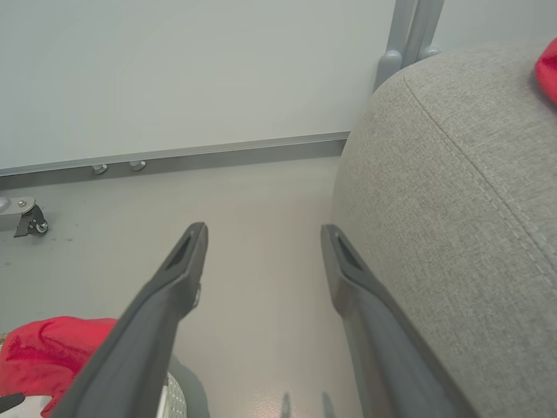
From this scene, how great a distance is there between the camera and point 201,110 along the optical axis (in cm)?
55.2

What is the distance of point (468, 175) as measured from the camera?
0.180 metres

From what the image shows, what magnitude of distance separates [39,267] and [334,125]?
66.7cm

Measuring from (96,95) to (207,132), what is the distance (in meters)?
0.218

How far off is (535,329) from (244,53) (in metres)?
0.504

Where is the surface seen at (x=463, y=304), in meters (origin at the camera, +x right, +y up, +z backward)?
(0.100, -0.052, -0.162)

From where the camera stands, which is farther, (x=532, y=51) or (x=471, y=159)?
(x=532, y=51)

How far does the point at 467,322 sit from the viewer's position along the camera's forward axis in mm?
158

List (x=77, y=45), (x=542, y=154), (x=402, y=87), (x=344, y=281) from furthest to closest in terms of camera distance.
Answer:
(x=77, y=45) > (x=402, y=87) > (x=542, y=154) > (x=344, y=281)

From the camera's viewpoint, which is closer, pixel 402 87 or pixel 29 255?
pixel 402 87

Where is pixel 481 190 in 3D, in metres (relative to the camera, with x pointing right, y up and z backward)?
(0.116, 0.011, -0.172)

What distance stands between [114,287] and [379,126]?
49.5 centimetres

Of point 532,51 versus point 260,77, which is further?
point 260,77

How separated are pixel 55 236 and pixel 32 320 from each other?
18.6cm

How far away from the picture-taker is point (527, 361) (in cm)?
13.1

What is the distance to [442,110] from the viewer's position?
0.708 ft

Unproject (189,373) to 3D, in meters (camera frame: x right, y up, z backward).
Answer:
(-0.127, -0.236, -0.395)

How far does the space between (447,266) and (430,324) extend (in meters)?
0.038

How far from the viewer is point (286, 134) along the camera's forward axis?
2.019 feet

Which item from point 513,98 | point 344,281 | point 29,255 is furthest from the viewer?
point 29,255

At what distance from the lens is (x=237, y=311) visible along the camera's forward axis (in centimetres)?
45.2

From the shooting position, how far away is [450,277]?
172 millimetres

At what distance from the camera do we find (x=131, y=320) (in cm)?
6.6
